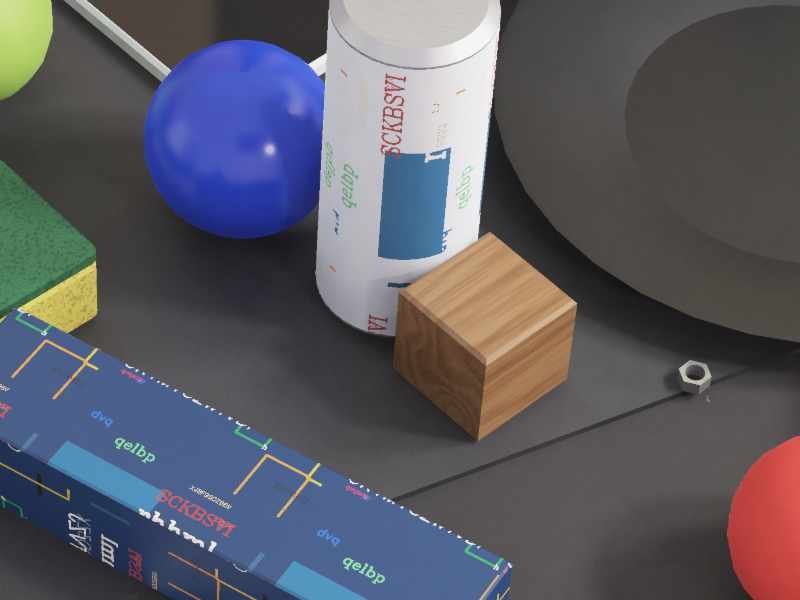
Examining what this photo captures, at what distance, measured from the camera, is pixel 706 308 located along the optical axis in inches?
43.44

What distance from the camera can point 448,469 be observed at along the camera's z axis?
107.4cm

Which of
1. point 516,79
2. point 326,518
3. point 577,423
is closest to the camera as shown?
point 326,518

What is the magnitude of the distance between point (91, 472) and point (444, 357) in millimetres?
124

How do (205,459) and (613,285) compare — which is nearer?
(205,459)

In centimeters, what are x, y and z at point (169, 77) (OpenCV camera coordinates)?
(-7.7, -7.4, 110.9)

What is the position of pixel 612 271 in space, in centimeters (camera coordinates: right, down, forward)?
(7.1, -0.9, 111.1)

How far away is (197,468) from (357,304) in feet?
0.333

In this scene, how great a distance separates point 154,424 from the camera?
103.3 centimetres

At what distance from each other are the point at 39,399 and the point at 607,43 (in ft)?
0.896

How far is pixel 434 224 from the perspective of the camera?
41.95 inches

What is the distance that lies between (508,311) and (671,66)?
0.169 metres

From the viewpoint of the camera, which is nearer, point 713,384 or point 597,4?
point 713,384

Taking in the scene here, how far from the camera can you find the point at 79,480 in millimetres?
1018

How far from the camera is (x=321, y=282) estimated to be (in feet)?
3.638

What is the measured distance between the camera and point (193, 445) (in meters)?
1.029

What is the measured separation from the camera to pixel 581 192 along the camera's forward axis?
1.140 metres
